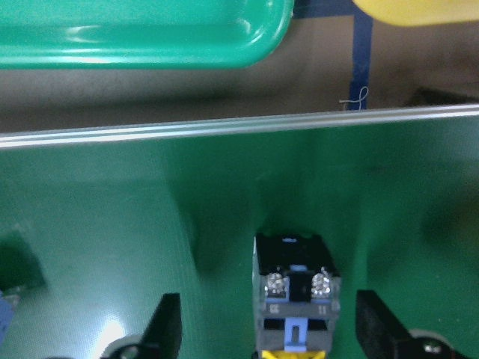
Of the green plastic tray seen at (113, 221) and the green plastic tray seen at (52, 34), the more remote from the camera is the green plastic tray seen at (52, 34).
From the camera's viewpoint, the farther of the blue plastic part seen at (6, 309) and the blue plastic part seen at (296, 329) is the blue plastic part seen at (6, 309).
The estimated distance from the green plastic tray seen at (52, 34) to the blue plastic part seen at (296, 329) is 18.2 centimetres.
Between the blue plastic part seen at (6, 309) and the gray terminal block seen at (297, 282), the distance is 13.7 centimetres.
